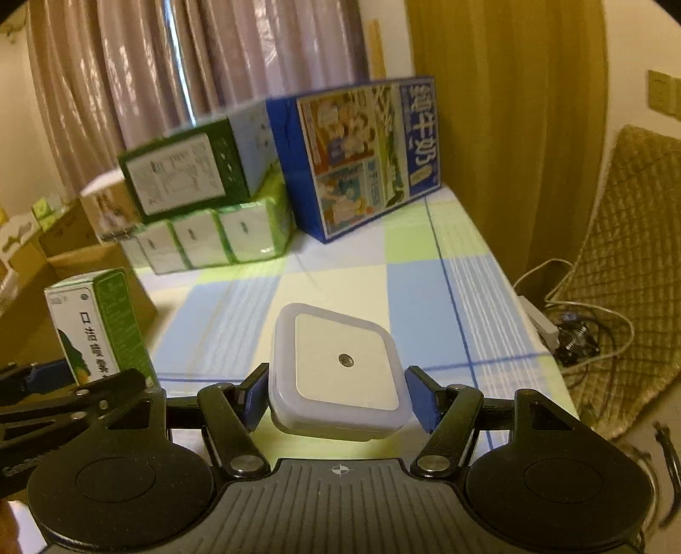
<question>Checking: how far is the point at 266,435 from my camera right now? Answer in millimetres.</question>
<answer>263</answer>
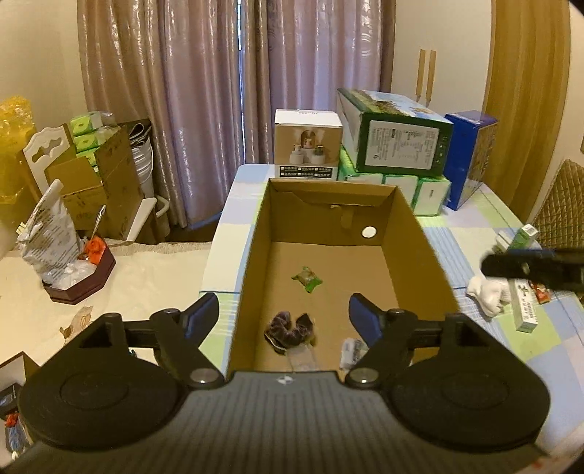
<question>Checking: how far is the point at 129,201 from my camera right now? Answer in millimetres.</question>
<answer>1089</answer>
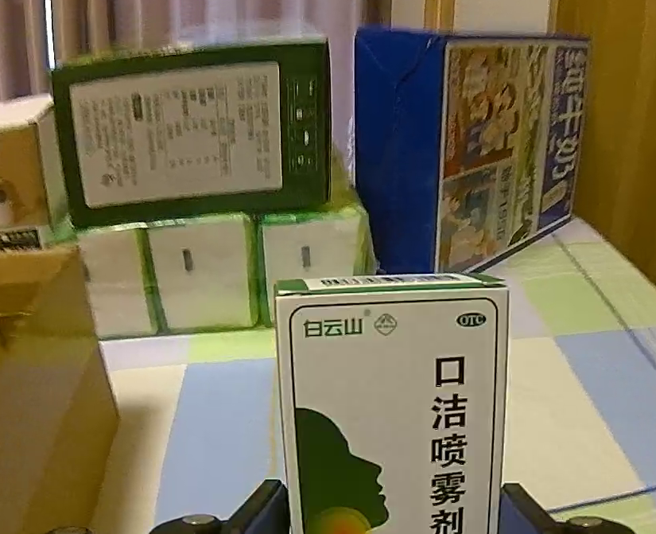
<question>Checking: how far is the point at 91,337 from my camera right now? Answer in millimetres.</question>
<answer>344</answer>
